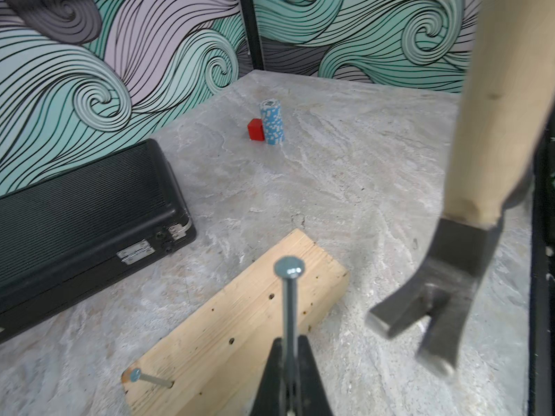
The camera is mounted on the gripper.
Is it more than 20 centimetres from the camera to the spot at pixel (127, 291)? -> Yes.
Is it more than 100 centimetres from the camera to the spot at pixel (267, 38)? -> No.
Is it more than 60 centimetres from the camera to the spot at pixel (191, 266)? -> No.
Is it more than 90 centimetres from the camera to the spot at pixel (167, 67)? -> No.
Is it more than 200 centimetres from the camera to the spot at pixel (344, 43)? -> No.
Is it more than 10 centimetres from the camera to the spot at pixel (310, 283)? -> Yes.
